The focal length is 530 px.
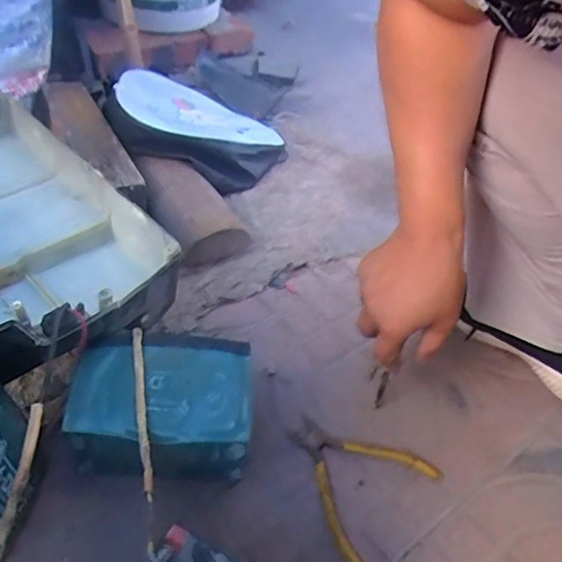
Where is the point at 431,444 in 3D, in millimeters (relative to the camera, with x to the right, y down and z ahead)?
(161, 175, 572)

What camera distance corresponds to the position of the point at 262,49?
4.111 ft

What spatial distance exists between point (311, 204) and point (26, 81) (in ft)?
1.595

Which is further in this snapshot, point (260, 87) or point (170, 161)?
point (260, 87)

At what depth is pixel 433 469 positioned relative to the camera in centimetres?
55.0

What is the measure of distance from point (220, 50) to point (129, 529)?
41.14 inches

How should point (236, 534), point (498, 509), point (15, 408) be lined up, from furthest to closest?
point (498, 509)
point (236, 534)
point (15, 408)

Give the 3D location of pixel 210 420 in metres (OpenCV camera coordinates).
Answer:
(-0.060, 0.119, 0.454)

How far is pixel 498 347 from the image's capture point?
2.239 feet

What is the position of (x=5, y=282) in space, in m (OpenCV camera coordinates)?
(-0.281, 0.001, 0.537)

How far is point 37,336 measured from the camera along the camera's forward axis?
0.431m

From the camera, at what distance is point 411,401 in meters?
0.613

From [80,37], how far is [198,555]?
106.9cm

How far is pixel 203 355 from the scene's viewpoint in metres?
0.492

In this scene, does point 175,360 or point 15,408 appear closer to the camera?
point 15,408

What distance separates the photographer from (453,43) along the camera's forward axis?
1.275 ft

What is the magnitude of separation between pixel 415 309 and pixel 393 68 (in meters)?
0.195

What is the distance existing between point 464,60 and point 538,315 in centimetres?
31.2

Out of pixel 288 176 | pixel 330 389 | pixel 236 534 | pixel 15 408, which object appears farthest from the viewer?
pixel 288 176

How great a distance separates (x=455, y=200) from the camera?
42.6 cm

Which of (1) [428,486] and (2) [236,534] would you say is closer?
(2) [236,534]

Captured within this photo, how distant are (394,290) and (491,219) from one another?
0.174m

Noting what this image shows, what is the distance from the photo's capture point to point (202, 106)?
0.935 m
